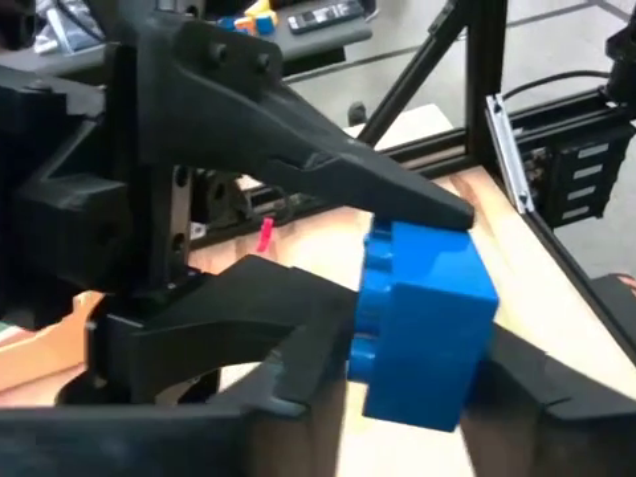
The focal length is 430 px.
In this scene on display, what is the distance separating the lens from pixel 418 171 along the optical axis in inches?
22.94

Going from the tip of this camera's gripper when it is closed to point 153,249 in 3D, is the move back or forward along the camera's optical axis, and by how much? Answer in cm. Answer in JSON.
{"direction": "forward", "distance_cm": 1.8}

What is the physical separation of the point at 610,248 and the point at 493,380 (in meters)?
1.65

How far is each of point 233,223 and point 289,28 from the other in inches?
20.13

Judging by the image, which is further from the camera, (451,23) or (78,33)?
(78,33)

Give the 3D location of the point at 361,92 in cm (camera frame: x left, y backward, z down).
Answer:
(-25.5, -249.1, -85.1)

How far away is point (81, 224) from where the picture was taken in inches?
4.12

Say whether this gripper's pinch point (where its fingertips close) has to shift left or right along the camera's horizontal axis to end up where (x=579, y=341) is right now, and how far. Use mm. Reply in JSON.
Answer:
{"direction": "right", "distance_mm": 232}

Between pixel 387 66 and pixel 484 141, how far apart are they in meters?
2.30

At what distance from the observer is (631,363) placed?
0.36 m

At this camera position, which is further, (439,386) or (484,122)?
(484,122)

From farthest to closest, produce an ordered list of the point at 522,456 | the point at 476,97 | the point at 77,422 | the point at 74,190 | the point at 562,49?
the point at 562,49
the point at 476,97
the point at 74,190
the point at 522,456
the point at 77,422

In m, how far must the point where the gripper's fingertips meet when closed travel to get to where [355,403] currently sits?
0.33

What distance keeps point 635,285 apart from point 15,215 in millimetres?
1573

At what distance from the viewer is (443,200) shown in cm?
9.9

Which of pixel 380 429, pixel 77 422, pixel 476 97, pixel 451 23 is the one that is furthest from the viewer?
pixel 476 97

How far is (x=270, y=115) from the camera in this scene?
99mm

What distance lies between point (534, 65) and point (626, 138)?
6.507 ft

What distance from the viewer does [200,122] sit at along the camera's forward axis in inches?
3.97

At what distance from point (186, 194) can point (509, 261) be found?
43.0 cm

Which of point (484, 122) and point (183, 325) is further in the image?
point (484, 122)

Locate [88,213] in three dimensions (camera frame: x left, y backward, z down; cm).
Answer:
(5.3, -10.5, -0.6)

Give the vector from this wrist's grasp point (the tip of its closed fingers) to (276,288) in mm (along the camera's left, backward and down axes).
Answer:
(33, -24, -5)

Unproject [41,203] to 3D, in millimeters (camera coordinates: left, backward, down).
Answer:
(62, -103, -8)

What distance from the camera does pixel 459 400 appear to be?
0.260 ft

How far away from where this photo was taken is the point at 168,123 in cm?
10.3

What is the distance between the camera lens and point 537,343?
0.40 metres
